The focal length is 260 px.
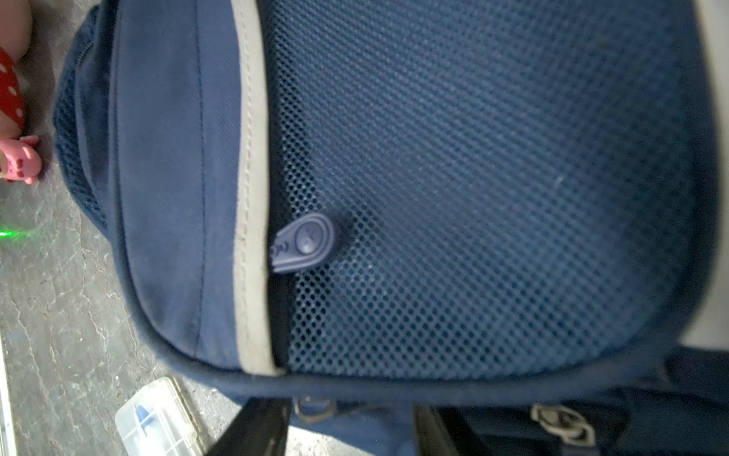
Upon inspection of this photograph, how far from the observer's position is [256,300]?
0.064 m

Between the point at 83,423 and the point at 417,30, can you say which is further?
the point at 83,423

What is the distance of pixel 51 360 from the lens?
0.234m

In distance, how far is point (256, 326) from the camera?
63 millimetres

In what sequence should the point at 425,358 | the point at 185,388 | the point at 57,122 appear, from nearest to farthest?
the point at 425,358, the point at 57,122, the point at 185,388

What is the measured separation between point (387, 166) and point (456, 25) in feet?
0.118

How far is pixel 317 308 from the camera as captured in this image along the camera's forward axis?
6.5 cm

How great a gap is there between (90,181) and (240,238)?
0.421 feet

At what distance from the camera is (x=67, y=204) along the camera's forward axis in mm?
244

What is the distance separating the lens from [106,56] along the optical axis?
5.01 inches

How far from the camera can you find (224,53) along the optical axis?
0.265 feet

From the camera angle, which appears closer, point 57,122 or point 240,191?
point 240,191

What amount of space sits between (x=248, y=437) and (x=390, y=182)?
6.7cm

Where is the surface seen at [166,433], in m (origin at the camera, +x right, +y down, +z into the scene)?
(-0.135, 0.141, 0.187)

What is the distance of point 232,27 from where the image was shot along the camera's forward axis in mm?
81

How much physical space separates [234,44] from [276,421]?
10.8 cm

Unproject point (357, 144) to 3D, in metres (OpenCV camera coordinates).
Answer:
(0.001, -0.020, 0.067)
